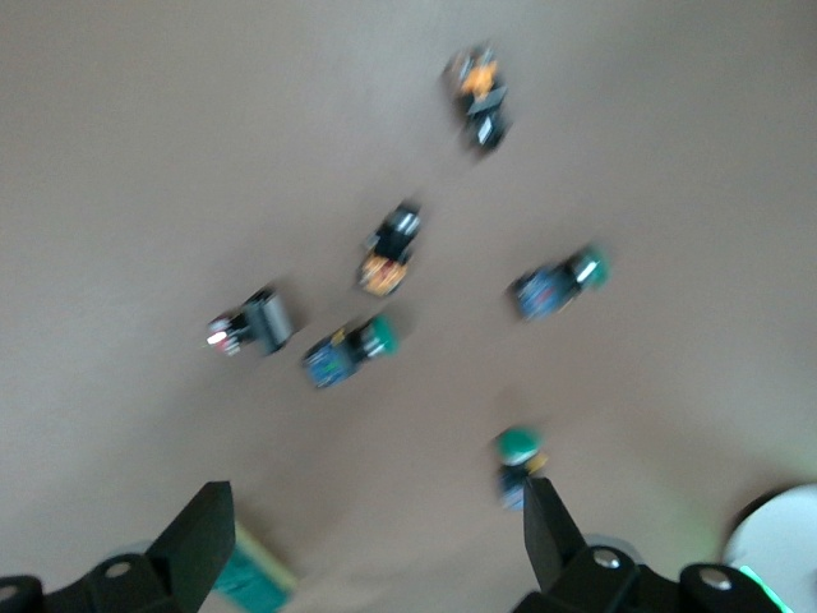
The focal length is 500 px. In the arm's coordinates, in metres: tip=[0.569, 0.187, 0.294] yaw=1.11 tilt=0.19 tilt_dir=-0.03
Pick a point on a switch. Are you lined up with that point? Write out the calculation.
Switch: pixel (249, 576)
Where the gripper would land: (369, 288)
Error right in the image ≈ -0.130 m
Error up in the image ≈ -0.290 m
Image right, in the arm's axes = (cos(yaw), sin(yaw)) = (cos(1.11), sin(1.11)) = (0.445, 0.896)
Image up, in the arm's axes = (-sin(yaw), cos(yaw)) = (-0.896, 0.445)
Move = error right · image right + error up · image up = -0.130 · (0.445, 0.896) + (-0.290) · (-0.896, 0.445) = (0.202, -0.246) m
Goal = tip + move = (0.569, 0.187) + (0.202, -0.246) = (0.771, -0.059) m
Distance to move = √(0.202² + (-0.246)²) = 0.318 m
Lined up (within 0.02 m)? 0.318 ≥ 0.02, so no
